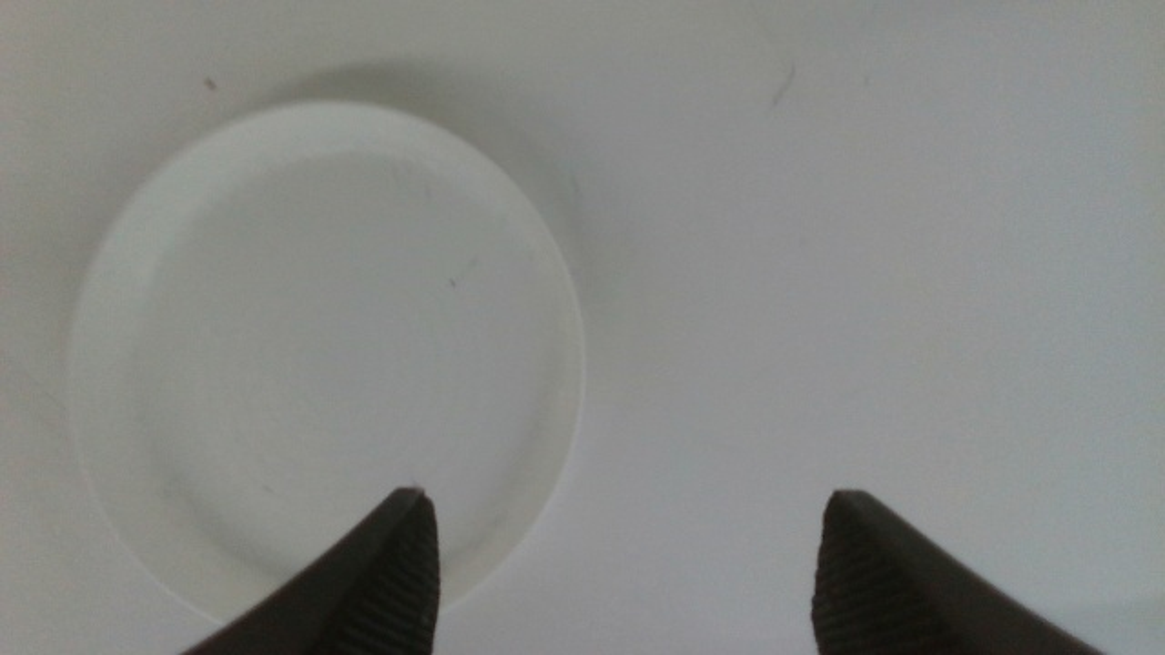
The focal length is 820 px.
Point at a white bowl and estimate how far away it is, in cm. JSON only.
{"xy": [328, 346], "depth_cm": 29.4}
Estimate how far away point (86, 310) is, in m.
0.297
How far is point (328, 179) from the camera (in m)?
0.300
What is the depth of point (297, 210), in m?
0.301
